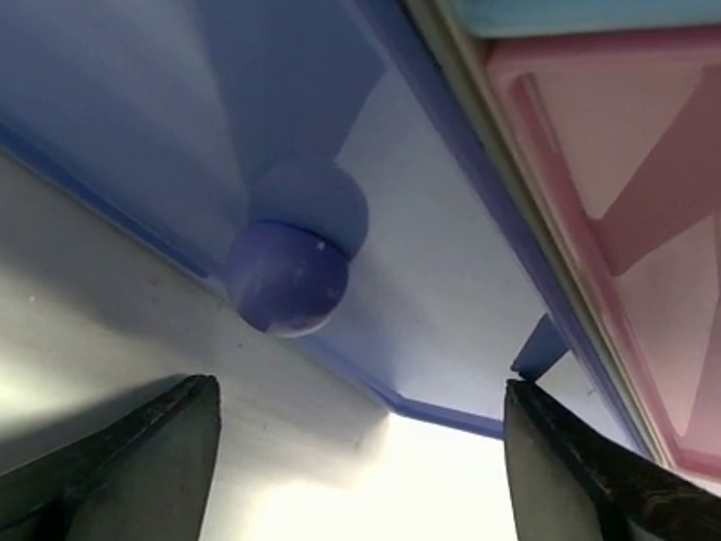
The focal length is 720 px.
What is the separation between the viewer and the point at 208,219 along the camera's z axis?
0.120m

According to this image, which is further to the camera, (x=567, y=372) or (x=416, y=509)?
(x=416, y=509)

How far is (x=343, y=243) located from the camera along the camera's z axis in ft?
0.366

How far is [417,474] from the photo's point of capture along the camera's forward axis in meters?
0.245

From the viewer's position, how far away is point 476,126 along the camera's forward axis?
0.071 m

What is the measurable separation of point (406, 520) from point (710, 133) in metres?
0.206

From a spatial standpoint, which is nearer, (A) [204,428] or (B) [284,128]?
(B) [284,128]

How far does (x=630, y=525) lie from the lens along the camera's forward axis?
0.233 feet

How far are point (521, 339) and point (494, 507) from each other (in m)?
0.207

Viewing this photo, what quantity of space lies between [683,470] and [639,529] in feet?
0.347

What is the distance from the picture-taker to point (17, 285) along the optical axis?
0.118m

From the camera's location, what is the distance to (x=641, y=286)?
92mm

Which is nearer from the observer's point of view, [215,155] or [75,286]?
[215,155]

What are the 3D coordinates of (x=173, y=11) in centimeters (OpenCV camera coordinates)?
(-1.8, -2.5, 7.1)

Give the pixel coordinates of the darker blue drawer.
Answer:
[161, 70]

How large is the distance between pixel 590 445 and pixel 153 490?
66 mm

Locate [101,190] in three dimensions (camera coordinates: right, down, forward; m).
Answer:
(-0.044, -0.013, 0.122)

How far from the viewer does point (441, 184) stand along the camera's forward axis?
84mm
